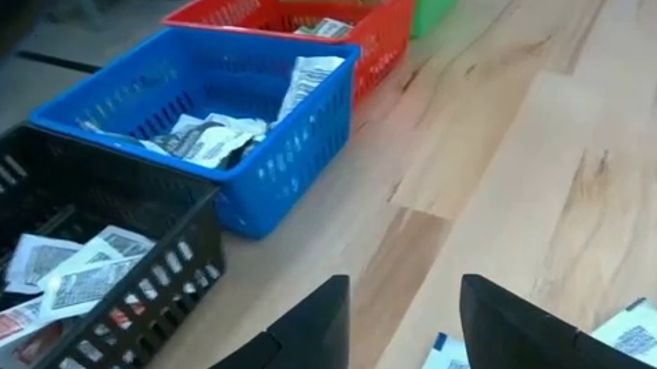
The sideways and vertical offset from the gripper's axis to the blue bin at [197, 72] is 13.1cm left and 4.7cm up.
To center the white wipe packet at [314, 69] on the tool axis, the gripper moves 4.1cm left and 5.0cm up.
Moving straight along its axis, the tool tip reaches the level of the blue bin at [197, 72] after 23.2cm.
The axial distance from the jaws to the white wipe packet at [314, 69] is 16.8cm.
